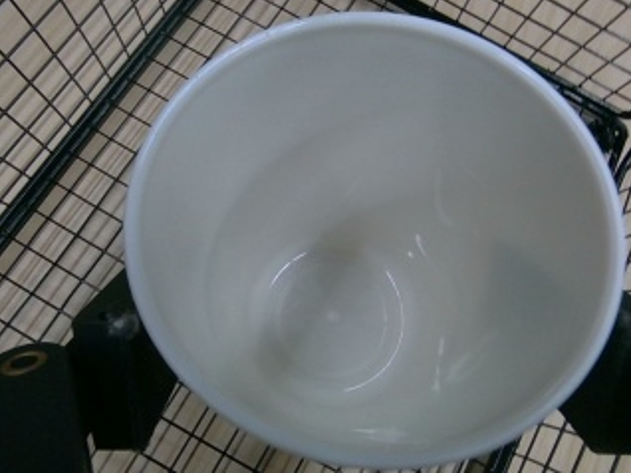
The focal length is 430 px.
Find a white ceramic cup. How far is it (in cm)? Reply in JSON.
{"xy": [403, 223], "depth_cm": 10.1}
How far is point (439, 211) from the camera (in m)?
0.091
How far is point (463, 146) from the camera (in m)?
0.076
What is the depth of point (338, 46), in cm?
6.6
